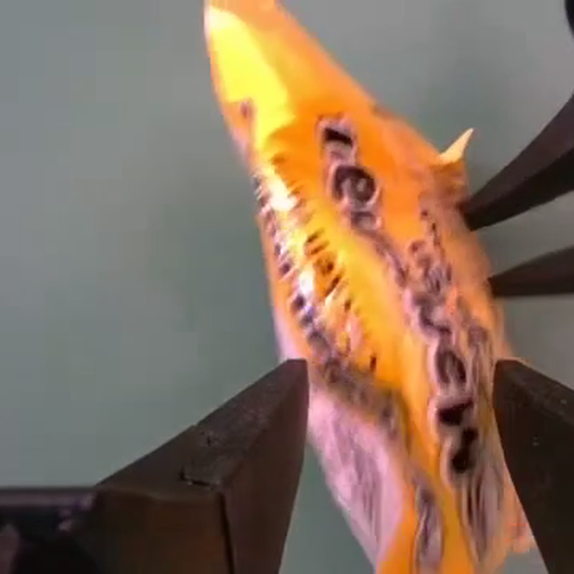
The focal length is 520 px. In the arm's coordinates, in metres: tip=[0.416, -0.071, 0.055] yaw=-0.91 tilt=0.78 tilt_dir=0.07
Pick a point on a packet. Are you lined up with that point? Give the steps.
Packet: pixel (375, 303)
Going straight down, the gripper lands at: (402, 382)
Error right in the image: about -0.013 m
Error up in the image: about 0.014 m
Image right, in the arm's axes = (cos(yaw), sin(yaw)) = (cos(-0.91), sin(-0.91)) = (0.614, -0.790)
Image up, in the arm's axes = (-sin(yaw), cos(yaw)) = (0.790, 0.614)
Move = error right * image right + error up * image up = -0.013 * (0.614, -0.790) + 0.014 * (0.790, 0.614) = (0.003, 0.019) m
New position = tip + move = (0.416, -0.071) + (0.003, 0.019) = (0.419, -0.052) m
Distance to move = sqrt(0.003^2 + 0.019^2) = 0.019 m
Lined up (within 0.02 m)? 0.019 < 0.02, so yes
